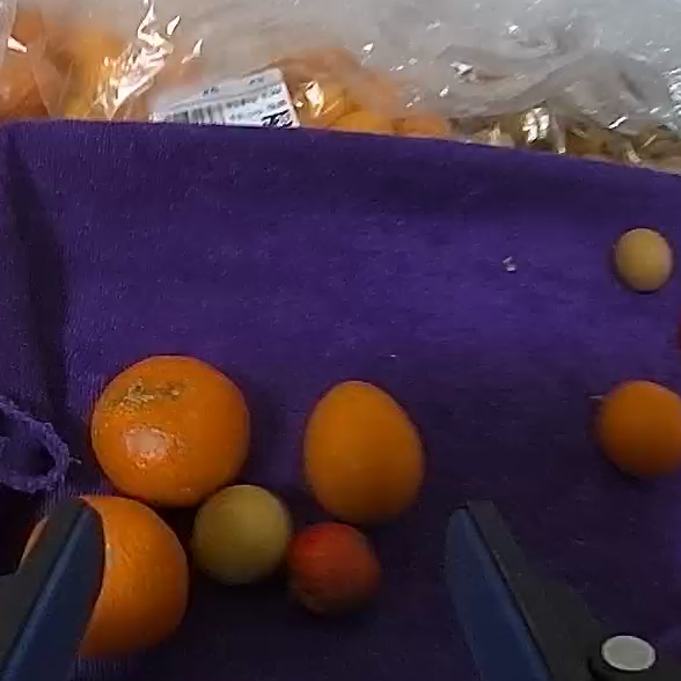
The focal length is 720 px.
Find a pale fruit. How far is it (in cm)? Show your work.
Pixel: (239, 534)
Edges: (234, 583), (249, 485)
Apparent size = √((249 − 234)² + (583 − 485)²) = 99 px
Actual size ≈ 2.5 cm
Depth = focal length × actual size / apparent size = 720 × 2.5 / 99 = 18.2 cm
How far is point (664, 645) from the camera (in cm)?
14.7
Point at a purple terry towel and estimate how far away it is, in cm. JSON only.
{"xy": [445, 273], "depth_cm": 27.1}
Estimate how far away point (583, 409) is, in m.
0.24
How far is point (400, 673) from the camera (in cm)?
16.7
